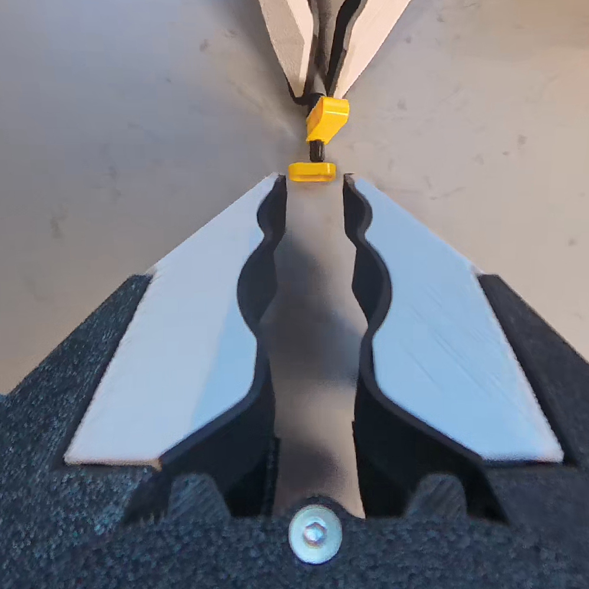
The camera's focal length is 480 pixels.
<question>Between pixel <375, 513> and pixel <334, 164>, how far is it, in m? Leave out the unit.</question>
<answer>0.108</answer>
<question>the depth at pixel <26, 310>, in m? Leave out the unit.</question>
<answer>0.147</answer>
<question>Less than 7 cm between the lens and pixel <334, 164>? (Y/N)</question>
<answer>N</answer>
